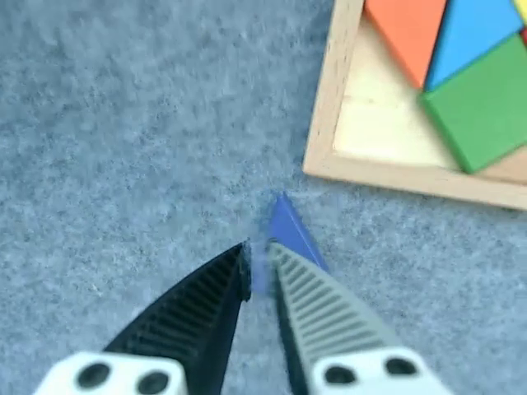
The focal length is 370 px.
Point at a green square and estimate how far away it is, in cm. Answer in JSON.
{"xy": [478, 109], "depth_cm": 13.1}
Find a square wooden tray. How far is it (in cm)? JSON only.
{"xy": [326, 160], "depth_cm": 14.3}
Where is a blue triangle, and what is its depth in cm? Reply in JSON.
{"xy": [474, 25], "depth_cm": 12.4}
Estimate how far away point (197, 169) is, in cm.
15.6
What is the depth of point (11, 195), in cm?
16.8
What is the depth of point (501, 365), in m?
0.17
